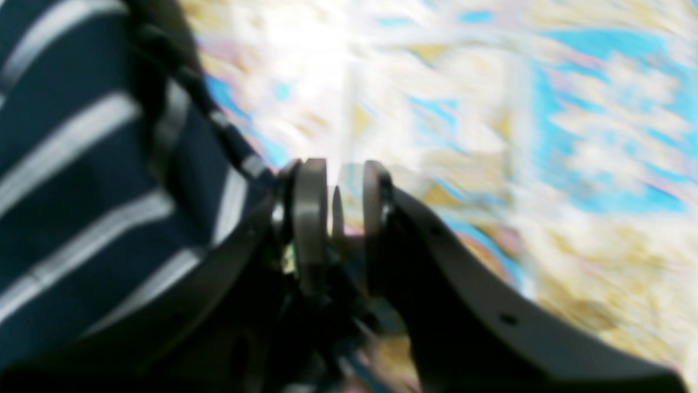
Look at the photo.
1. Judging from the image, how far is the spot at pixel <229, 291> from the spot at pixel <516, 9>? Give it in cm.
18.4
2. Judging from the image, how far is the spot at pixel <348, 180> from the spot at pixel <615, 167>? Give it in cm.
12.9
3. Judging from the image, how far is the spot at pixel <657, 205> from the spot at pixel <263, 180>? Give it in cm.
18.5
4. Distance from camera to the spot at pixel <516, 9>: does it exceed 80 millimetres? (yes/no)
yes
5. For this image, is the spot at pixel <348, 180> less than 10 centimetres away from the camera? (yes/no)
no
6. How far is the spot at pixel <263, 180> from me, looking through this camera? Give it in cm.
13.8
